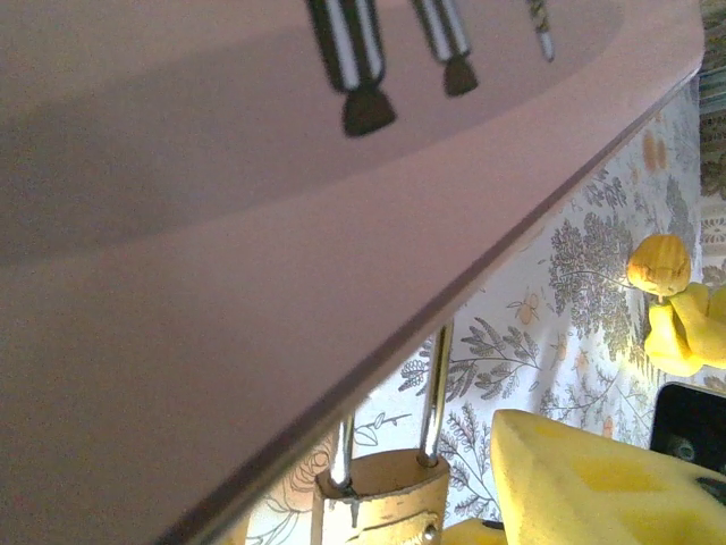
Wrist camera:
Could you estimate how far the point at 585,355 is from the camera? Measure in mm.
Approx. 278 millimetres
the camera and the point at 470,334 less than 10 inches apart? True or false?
True
